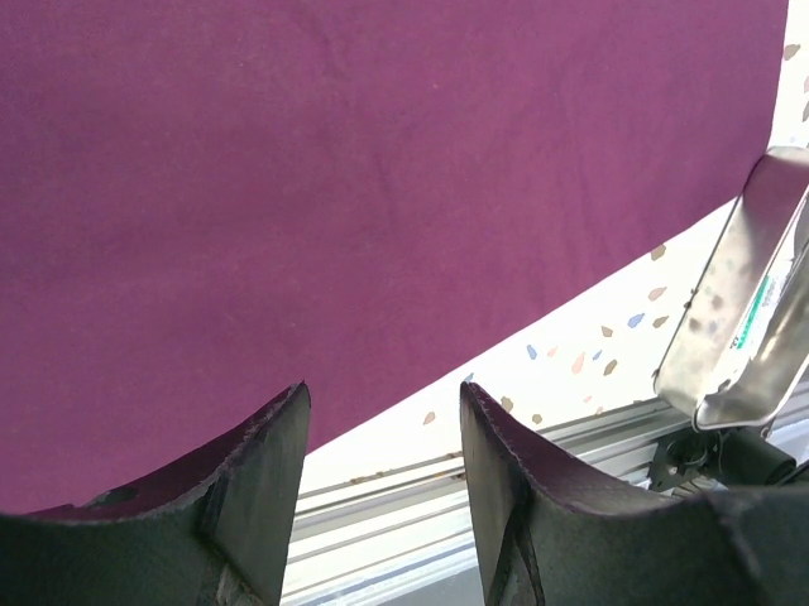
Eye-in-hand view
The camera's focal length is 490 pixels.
Query: After going 200 millimetres forward, am I still short of the maroon cloth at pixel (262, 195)?
Result: no
Query: For the next grasp on the maroon cloth, shift left or shift right?
Result: left
